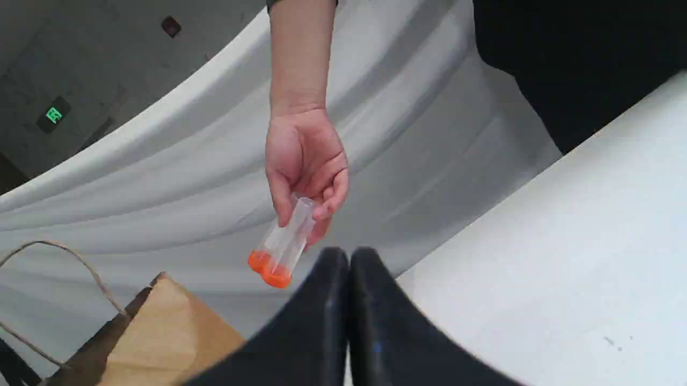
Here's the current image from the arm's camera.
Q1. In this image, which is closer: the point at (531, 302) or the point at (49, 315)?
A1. the point at (531, 302)

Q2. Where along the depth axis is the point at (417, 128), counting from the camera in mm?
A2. 1082 mm

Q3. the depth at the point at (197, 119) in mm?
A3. 1075 mm

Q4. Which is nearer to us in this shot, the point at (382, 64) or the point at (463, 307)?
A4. the point at (463, 307)

